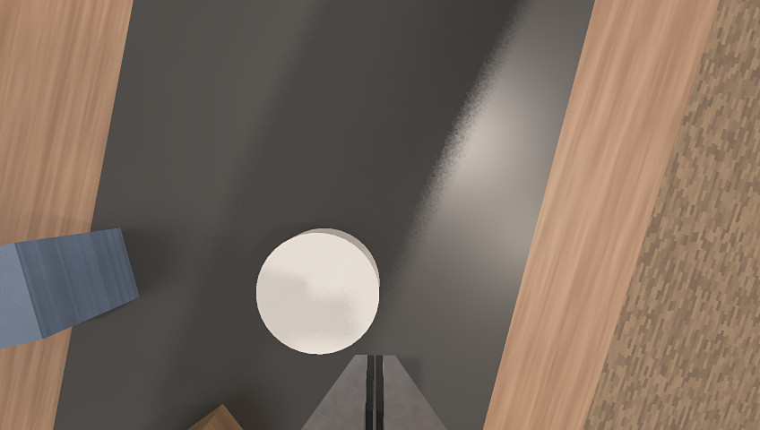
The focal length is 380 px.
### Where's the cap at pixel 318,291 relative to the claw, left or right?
left

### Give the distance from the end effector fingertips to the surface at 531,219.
approx. 12.5cm

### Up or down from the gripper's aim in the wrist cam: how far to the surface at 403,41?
up by 10.1cm

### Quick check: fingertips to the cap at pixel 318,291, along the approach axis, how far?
approx. 6.5cm

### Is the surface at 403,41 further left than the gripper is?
no

